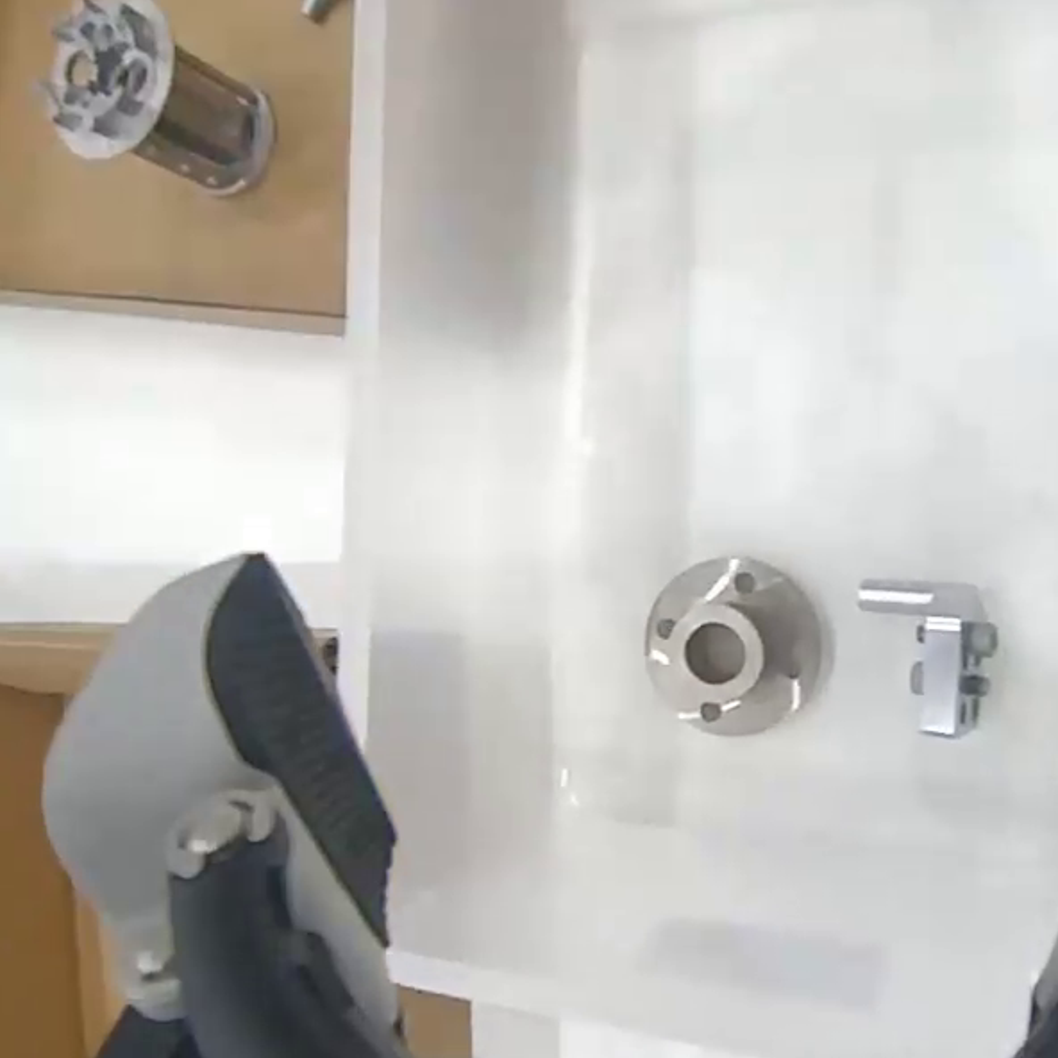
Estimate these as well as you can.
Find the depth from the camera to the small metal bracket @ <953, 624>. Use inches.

9.3 inches

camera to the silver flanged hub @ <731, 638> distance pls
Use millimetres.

259 millimetres

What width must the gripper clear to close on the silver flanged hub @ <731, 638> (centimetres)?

5.3 centimetres

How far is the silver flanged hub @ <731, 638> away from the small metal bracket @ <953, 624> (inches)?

2.5 inches

